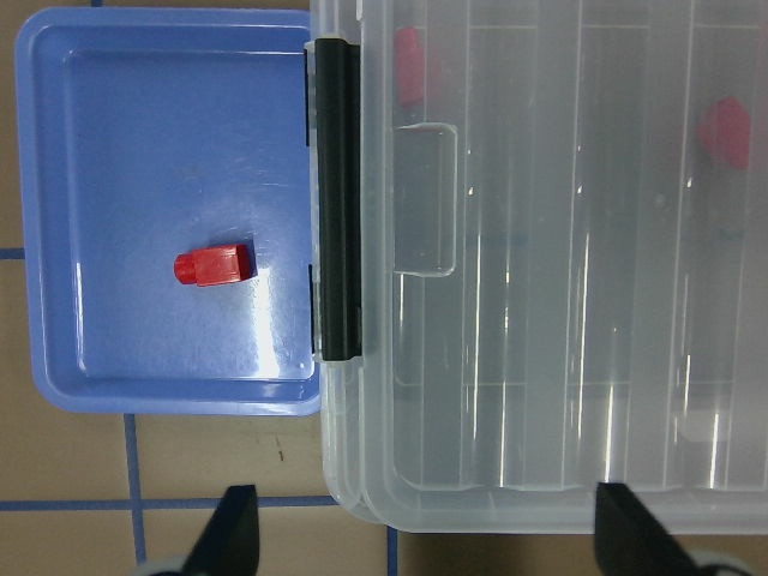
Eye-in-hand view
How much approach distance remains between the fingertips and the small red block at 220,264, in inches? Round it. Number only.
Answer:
12
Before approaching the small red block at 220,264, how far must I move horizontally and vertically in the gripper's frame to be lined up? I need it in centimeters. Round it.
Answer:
left by 15, then up by 5
